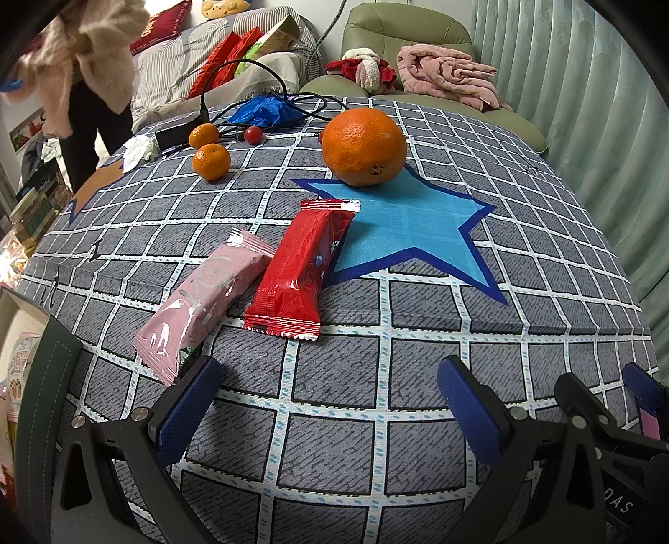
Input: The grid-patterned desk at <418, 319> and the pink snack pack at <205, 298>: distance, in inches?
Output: 4.1in
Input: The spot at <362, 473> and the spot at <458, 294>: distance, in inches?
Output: 4.1in
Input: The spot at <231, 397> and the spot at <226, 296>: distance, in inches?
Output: 1.9in
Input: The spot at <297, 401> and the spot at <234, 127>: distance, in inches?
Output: 12.3in
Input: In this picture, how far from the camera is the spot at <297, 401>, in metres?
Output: 0.101m
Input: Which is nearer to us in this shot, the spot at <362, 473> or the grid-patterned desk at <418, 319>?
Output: the spot at <362, 473>
